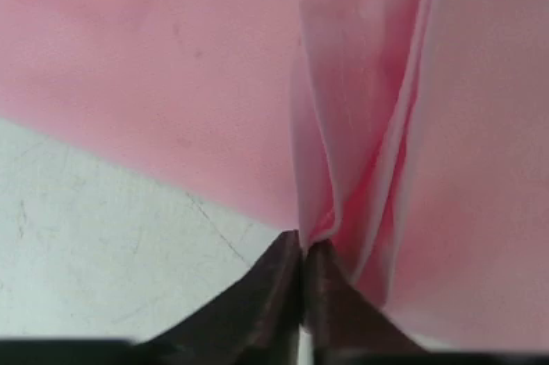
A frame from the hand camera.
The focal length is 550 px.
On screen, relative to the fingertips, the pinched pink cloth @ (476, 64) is higher.
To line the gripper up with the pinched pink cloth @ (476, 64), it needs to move 48 millimetres to the right.
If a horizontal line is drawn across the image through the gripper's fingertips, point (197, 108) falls above it.
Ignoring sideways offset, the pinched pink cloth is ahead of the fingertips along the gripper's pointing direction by 46 millimetres.
